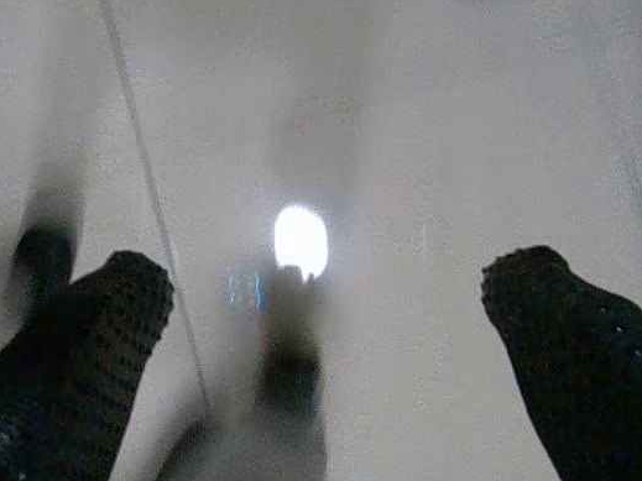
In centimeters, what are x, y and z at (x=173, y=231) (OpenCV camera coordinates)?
(-17.5, -1.1, 58.0)

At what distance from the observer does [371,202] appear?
0.59 metres

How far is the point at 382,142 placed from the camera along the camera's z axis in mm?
589

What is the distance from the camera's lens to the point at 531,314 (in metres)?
0.09

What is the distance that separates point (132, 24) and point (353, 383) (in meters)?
0.50

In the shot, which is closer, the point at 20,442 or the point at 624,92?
the point at 20,442

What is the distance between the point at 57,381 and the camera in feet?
0.20

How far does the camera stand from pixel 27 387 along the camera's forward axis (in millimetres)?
60

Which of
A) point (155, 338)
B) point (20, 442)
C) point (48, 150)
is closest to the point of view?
point (20, 442)

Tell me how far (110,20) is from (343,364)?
0.49m

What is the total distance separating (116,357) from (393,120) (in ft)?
1.80

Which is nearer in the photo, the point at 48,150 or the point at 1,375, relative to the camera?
the point at 1,375

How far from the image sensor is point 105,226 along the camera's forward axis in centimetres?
57.8

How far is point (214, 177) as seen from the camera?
583mm

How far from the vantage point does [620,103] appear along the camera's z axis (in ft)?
1.94

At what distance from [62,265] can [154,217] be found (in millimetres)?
122

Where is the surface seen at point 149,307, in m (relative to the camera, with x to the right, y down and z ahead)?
(-0.032, 0.012, 0.090)

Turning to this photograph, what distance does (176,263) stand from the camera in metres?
0.58

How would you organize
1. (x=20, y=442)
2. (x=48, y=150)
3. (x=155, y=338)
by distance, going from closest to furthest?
(x=20, y=442) < (x=155, y=338) < (x=48, y=150)

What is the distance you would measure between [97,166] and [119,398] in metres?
0.56

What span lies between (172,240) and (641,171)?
1.794 feet

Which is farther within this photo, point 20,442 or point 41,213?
point 41,213

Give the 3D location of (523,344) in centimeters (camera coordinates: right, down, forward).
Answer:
(3.4, 1.8, 8.7)
